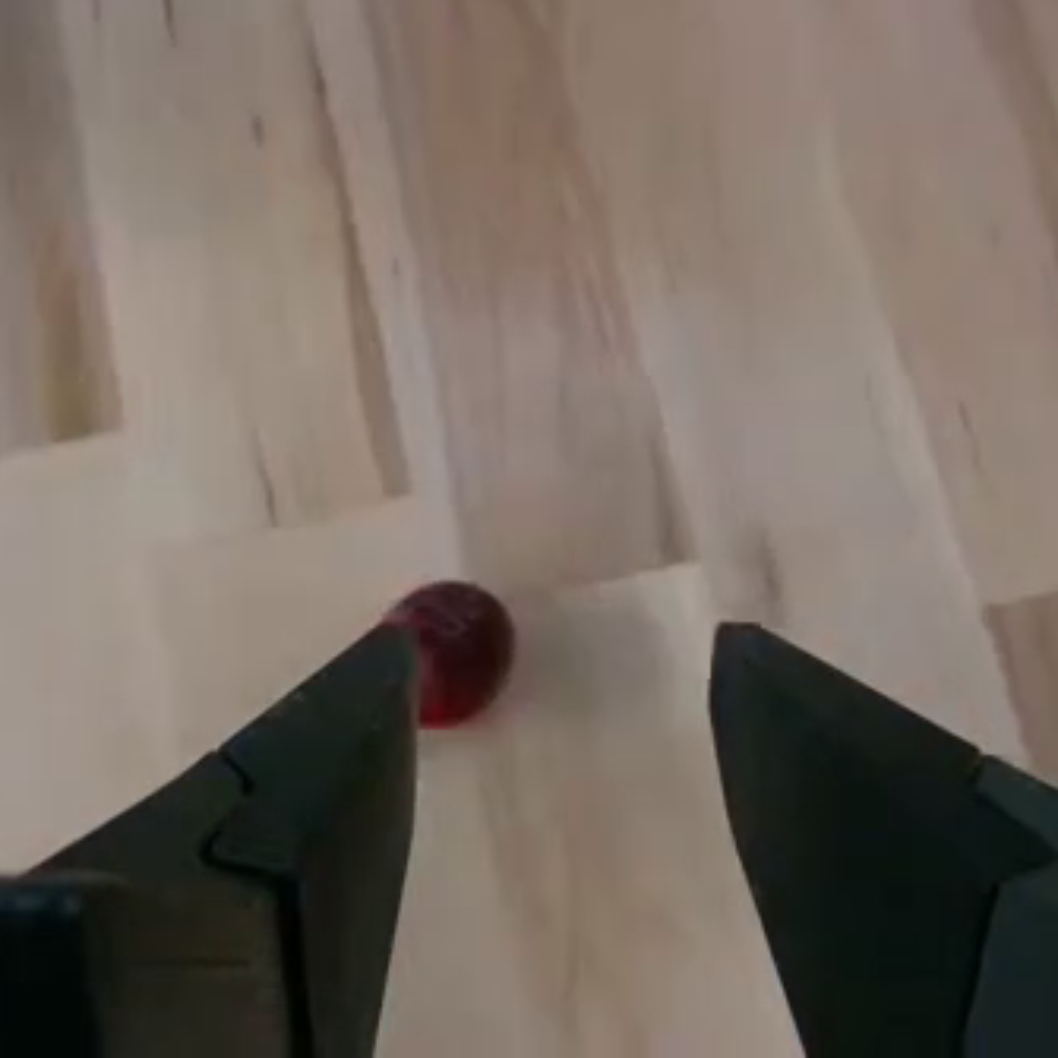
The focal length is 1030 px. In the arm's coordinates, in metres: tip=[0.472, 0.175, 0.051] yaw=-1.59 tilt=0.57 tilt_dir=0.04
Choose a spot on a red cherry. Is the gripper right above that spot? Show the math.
Red cherry: pixel (453, 614)
Going straight down, the gripper lands at: (568, 696)
Error right in the image ≈ -0.018 m
Error up in the image ≈ 0.012 m
Image right, in the arm's axes = (cos(yaw), sin(yaw)) = (cos(-1.59), sin(-1.59)) = (-0.019, -1.000)
Image up, in the arm's axes = (-sin(yaw), cos(yaw)) = (1.000, -0.019)
Move = error right × image right + error up × image up = -0.018 × (-0.019, -1.000) + 0.012 × (1.000, -0.019) = (0.012, 0.018) m
Target = tip + move = (0.472, 0.175) + (0.012, 0.018) = (0.484, 0.193) m
Length of the move = √(0.012² + 0.018²) = 0.022 m
Lined up (within 0.02 m)? 0.022 ≥ 0.02, so no
